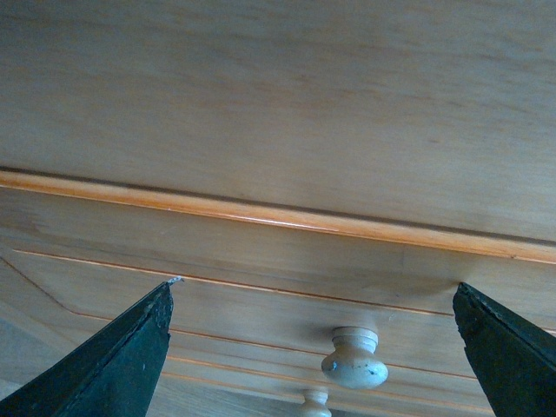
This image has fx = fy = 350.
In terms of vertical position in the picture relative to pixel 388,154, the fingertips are further down.
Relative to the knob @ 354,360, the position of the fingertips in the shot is higher.
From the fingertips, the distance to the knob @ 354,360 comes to 4.5 centimetres.
